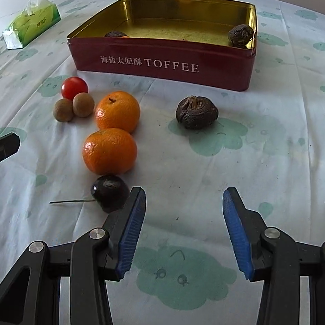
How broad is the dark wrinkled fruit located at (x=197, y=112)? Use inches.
1.5
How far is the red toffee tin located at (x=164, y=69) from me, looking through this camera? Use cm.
22.7
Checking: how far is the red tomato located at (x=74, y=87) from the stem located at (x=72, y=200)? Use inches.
4.7
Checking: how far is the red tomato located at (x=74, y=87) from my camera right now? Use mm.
202
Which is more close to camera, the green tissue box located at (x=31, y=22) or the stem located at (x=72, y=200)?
stem
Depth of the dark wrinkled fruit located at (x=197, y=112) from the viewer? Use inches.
7.0
